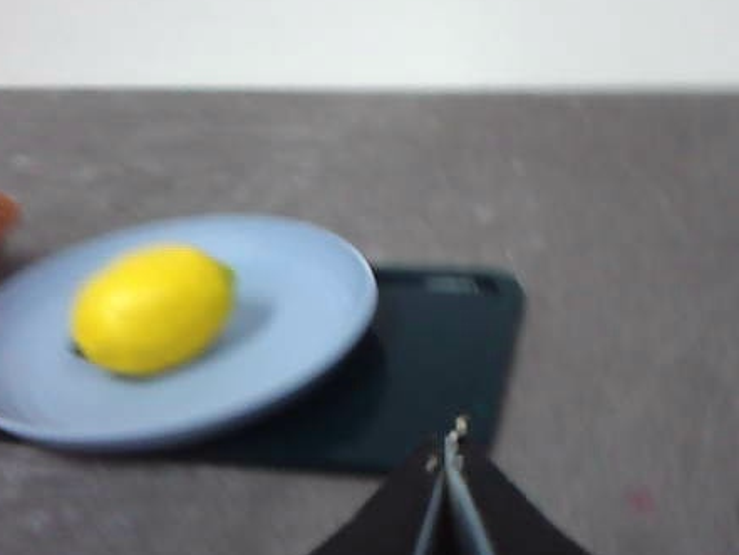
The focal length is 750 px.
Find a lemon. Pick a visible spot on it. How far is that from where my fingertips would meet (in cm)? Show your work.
Where the fingertips would meet: at (451, 489), depth ≈ 12.3 cm
Lemon: at (151, 311), depth ≈ 34.6 cm
Forward = object depth - fingertip depth = 34.6 - 12.3 = 22.3 cm
Right of the fingertips ≈ -13.5 cm
Down from the fingertips ≈ -2.8 cm
Straight-line distance = sqrt(forward^2 + right^2 + down^2) = sqrt(22.3^2 + (-13.5)^2 + (-2.8)^2) = 26.2 cm
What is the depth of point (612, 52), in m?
0.71
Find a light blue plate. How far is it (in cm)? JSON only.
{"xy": [304, 284], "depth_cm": 42.5}
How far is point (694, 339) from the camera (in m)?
0.39
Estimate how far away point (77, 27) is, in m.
0.79
